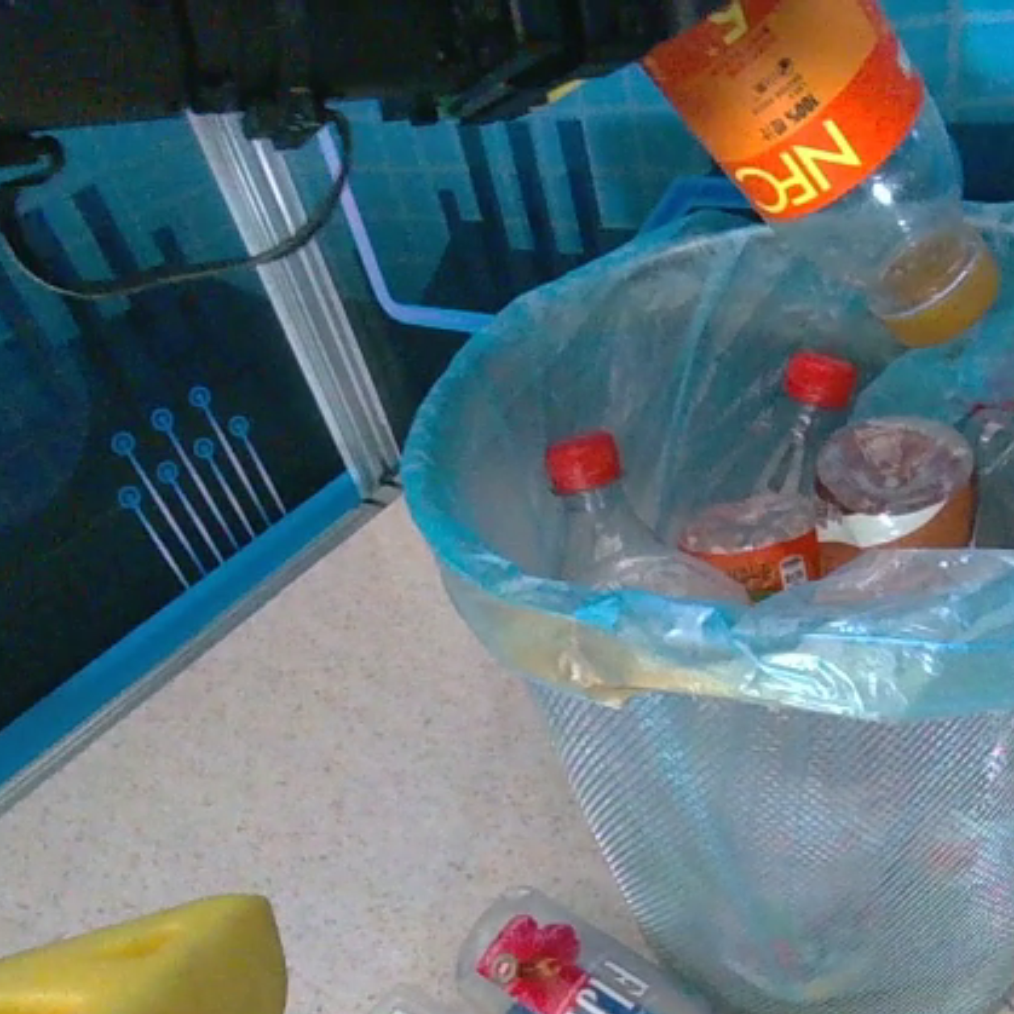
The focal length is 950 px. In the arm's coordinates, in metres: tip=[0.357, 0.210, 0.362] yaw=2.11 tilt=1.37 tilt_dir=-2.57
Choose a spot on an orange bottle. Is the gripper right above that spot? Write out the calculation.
Orange bottle: pixel (816, 110)
Going straight down, the gripper lands: below the image
Gap right in the image ≈ 0.049 m
Gap up in the image ≈ 0.216 m
Image right, in the arm's axes = (cos(yaw), sin(yaw)) = (cos(2.11), sin(2.11)) = (-0.513, 0.858)
Image up, in the arm's axes = (-sin(yaw), cos(yaw)) = (-0.858, -0.513)
Move = gap right × image right + gap up × image up = 0.049 × (-0.513, 0.858) + 0.216 × (-0.858, -0.513) = (-0.210, -0.069) m
Target = tip + move = (0.357, 0.210) + (-0.210, -0.069) = (0.147, 0.141) m
Distance to move = √((-0.210)² + (-0.069)²) = 0.221 m
Lined up (within 0.02 m)? 0.221 ≥ 0.02, so no
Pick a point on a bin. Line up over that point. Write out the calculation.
Bin: pixel (828, 799)
Going straight down, the gripper lands: below the image
Gap right in the image ≈ 0.030 m
Gap up in the image ≈ 0.129 m
Image right, in the arm's axes = (cos(yaw), sin(yaw)) = (cos(2.11), sin(2.11)) = (-0.513, 0.858)
Image up, in the arm's axes = (-sin(yaw), cos(yaw)) = (-0.858, -0.513)
Move = gap right × image right + gap up × image up = 0.030 × (-0.513, 0.858) + 0.129 × (-0.858, -0.513) = (-0.126, -0.040) m
Target = tip + move = (0.357, 0.210) + (-0.126, -0.040) = (0.231, 0.170) m
Distance to move = √((-0.126)² + (-0.040)²) = 0.132 m
Already lined up (within 0.02 m)? 0.132 ≥ 0.02, so no
